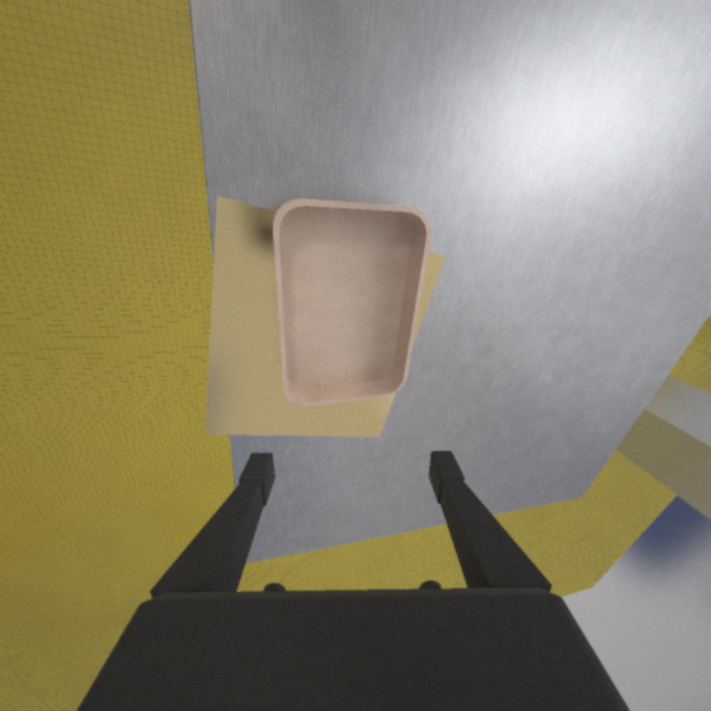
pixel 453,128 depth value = 34 centimetres
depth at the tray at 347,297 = 40 centimetres
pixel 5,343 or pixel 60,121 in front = Pixel 60,121
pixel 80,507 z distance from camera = 145 centimetres
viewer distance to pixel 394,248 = 38 centimetres
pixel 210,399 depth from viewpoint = 42 centimetres
